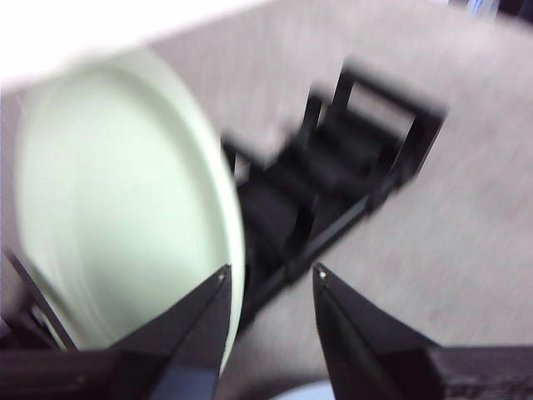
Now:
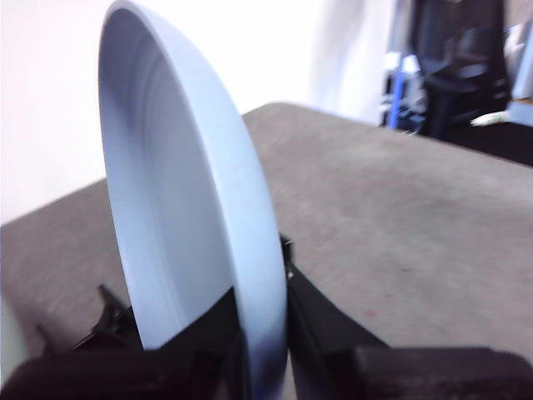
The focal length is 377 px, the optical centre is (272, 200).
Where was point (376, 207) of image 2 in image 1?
[496, 98]
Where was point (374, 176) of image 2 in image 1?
[486, 64]
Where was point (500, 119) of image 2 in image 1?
out of view
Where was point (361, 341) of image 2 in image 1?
on the gripper
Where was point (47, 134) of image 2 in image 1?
out of view
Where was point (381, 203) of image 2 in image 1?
[501, 94]
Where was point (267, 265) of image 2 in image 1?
moved
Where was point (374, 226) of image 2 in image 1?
[499, 117]
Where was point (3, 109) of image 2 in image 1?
out of view
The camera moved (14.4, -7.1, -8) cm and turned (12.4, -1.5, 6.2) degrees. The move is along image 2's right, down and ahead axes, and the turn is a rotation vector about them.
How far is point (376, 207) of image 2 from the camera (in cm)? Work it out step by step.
Same point in image 1: (496, 98)
Lens distortion: small
With the camera's turn undone = (496, 98) rotated by (-12.4, 1.5, -6.2) degrees = (492, 158)
Disparity in x = 492 − 376 = 116 px
Pixels from centre = 492 − 272 = 220 px
Depth = (focal length × move right − pixels from centre × move ahead) ÷ disparity = (377 × 14.4 − 220 × (-8)) ÷ 116 = (5428.8 − (-1760)) ÷ 116 = 7188.8 ÷ 116 = 62.0 cm
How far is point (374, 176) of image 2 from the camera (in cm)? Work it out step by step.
Same point in image 1: (486, 64)
Lens distortion: small
With the camera's turn undone = (486, 64) rotated by (-12.4, 1.5, -6.2) degrees = (475, 128)
Disparity in x = 475 − 374 = 101 px
Pixels from centre = 475 − 272 = 203 px
Depth = (focal length × move right − pixels from centre × move ahead) ÷ disparity = (377 × 14.4 − 203 × (-8)) ÷ 101 = (5428.8 − (-1624)) ÷ 101 = 7052.8 ÷ 101 = 69.8 cm
